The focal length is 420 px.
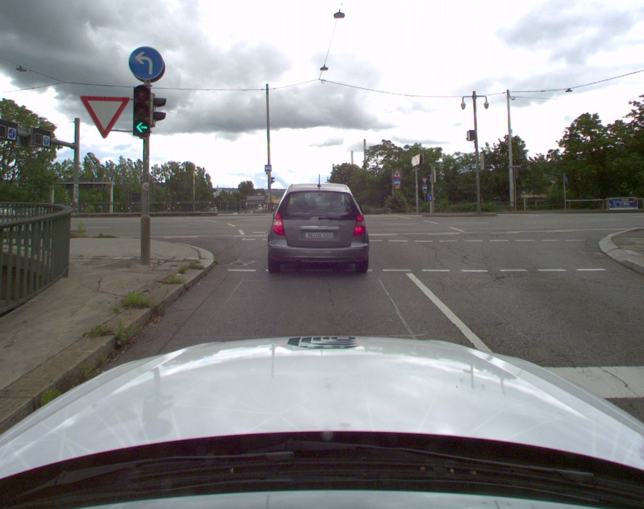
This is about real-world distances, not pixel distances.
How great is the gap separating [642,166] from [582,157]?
5725mm

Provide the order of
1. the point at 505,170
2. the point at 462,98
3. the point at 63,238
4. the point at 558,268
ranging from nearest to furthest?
the point at 63,238 < the point at 558,268 < the point at 462,98 < the point at 505,170

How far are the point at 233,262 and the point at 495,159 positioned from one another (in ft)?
132

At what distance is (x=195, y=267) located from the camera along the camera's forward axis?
7.26 meters

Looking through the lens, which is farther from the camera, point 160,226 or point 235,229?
point 160,226

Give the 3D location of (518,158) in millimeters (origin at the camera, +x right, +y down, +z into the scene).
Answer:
(19017, -9219, 39677)

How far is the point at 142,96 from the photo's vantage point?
22.3 ft

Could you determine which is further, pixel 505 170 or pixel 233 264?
pixel 505 170

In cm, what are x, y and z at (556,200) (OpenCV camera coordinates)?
(2108, -485, 3750)

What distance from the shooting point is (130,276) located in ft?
21.7

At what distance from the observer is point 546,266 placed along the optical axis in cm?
793

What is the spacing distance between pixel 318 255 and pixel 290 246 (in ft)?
1.59

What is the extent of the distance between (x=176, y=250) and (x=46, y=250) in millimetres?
3883

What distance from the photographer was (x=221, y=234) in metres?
12.8

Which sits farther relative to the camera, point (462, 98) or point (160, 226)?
point (462, 98)

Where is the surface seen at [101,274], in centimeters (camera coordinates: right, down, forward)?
(-351, 29, 671)

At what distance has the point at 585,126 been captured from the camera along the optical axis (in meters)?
38.3

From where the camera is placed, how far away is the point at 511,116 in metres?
38.1

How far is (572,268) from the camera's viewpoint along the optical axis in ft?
25.6

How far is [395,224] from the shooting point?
641 inches

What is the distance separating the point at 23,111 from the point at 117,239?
75.0 meters

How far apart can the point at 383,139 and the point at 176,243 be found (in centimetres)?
5977

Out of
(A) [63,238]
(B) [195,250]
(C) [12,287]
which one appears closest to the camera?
(C) [12,287]
